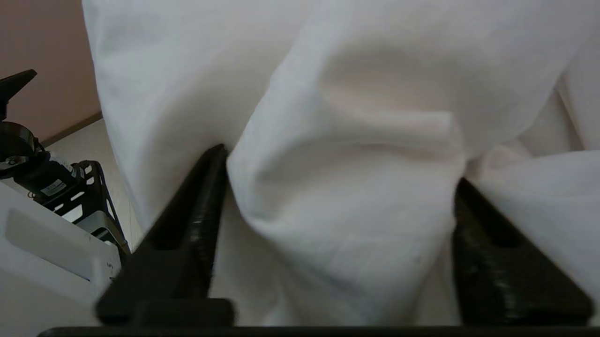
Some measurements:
Prompt: Please tell me the depth of the spot at pixel 43,166 as seen from the camera. Use a full sentence.
Response: Looking through the camera, the spot at pixel 43,166 is about 62.2 centimetres away.

Prompt: please estimate depth for the spot at pixel 65,170
Use a full sentence.
Response: From the viewpoint of this photo, the spot at pixel 65,170 is 65.5 centimetres away.

Prompt: Which is more close to camera, the spot at pixel 103,236 or the spot at pixel 79,192? Use a full sentence.
Response: Looking at the spot at pixel 103,236 and the spot at pixel 79,192, the camera sits closer to the spot at pixel 103,236.

Prompt: Compute the depth of the spot at pixel 43,229 in camera coordinates. Use a full sentence.
Response: In camera coordinates, the spot at pixel 43,229 has a depth of 40.4 centimetres.

